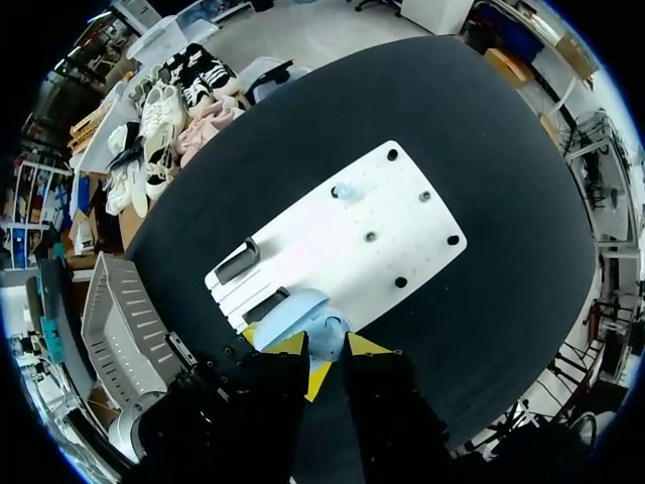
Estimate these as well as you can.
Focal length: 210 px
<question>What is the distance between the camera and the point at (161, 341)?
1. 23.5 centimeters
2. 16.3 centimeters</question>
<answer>1</answer>
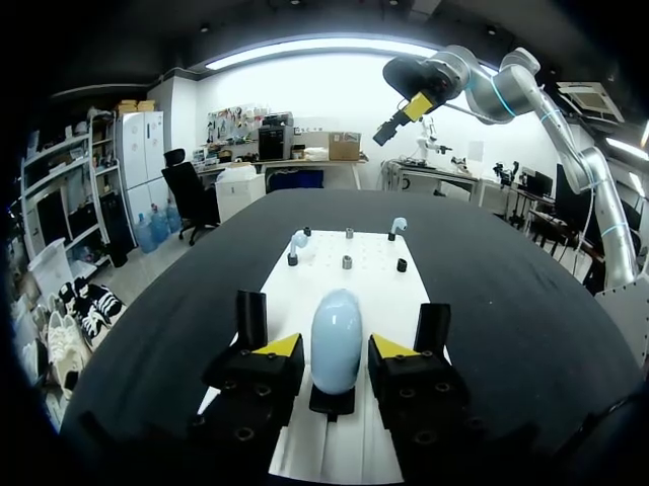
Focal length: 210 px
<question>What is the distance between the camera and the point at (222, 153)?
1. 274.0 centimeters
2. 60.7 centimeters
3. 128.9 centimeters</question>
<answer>1</answer>
